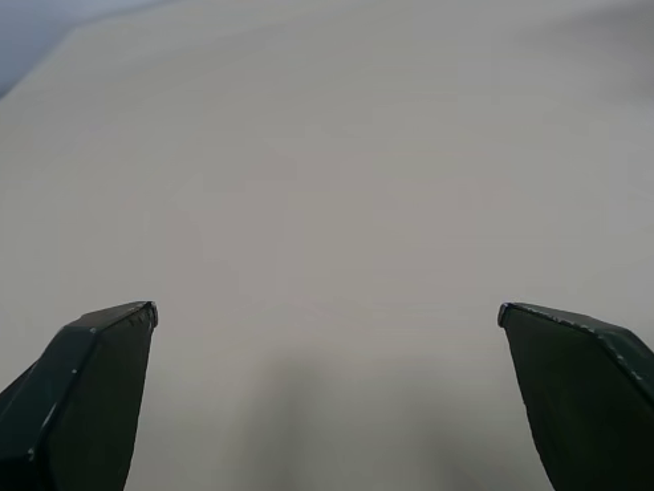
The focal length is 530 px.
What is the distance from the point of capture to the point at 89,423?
0.07m

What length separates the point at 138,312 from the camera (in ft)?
0.31

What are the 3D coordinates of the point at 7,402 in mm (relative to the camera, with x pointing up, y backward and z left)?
(-20, -61, 40)

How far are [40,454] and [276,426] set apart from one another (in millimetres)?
85

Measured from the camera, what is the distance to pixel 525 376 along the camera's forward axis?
0.10m

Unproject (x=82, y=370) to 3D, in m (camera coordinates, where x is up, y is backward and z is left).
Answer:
(-0.016, -0.065, 0.032)

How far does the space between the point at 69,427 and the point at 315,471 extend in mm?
76

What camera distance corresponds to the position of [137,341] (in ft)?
0.29

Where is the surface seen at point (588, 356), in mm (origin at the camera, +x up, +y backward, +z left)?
(-16, -77, -38)

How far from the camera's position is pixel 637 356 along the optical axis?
0.07m

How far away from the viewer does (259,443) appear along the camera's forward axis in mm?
131

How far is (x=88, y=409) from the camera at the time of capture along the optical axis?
6.6cm

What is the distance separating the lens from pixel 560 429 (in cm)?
8.3

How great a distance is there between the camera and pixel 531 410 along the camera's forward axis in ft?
0.30
